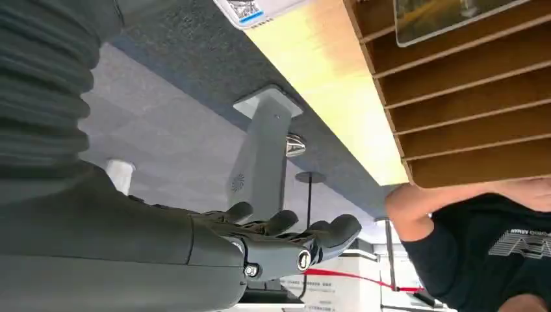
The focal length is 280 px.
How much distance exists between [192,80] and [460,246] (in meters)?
1.479

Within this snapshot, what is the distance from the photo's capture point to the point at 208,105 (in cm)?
183.6

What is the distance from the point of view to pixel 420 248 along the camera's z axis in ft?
2.332

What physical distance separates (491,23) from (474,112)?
5.4cm

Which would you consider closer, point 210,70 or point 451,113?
point 451,113

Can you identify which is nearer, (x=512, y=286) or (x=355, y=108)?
(x=355, y=108)

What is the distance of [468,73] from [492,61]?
0.013m

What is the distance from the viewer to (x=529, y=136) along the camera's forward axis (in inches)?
7.02

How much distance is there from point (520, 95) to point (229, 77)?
151.1 centimetres

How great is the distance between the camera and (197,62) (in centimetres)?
148.6

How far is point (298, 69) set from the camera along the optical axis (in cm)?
31.3

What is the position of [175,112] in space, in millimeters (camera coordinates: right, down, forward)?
(-698, -313, 1943)

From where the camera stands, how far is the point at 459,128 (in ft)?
0.676

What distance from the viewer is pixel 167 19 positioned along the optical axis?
1.263 meters

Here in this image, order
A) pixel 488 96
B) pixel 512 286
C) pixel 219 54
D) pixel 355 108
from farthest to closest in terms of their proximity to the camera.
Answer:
pixel 219 54 → pixel 512 286 → pixel 355 108 → pixel 488 96

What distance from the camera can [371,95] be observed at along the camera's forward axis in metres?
0.348

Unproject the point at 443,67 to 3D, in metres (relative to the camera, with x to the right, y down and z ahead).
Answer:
(0.111, -0.060, 0.185)

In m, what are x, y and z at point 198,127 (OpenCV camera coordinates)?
(-0.575, -0.229, 2.087)

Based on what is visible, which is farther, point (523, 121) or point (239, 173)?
point (239, 173)

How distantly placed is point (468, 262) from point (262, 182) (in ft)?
2.990

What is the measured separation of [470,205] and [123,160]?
9.466ft

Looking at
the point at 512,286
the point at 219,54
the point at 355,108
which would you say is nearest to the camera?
the point at 355,108

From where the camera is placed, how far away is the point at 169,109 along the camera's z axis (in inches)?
75.38
